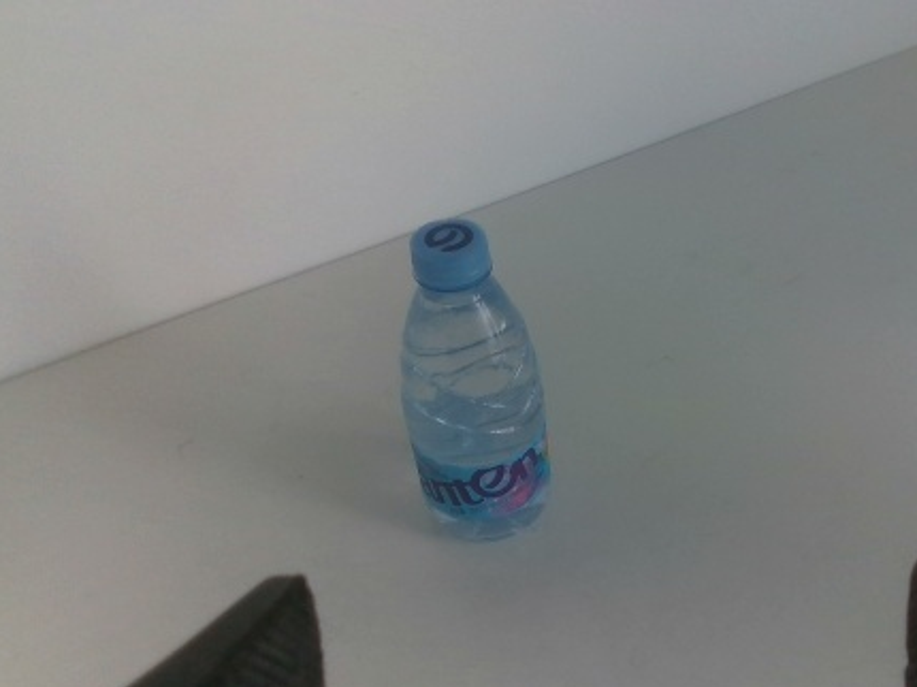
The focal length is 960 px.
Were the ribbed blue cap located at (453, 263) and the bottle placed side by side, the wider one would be the bottle.
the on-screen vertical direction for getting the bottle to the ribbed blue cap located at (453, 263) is up
